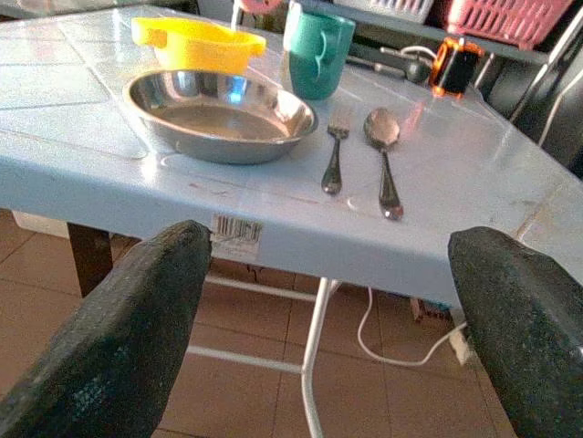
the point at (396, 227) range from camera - 0.271 metres
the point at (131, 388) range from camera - 0.061 metres
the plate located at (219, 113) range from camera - 0.358 metres
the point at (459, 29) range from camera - 0.849 metres
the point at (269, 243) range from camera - 0.257 metres
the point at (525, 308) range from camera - 0.069 metres
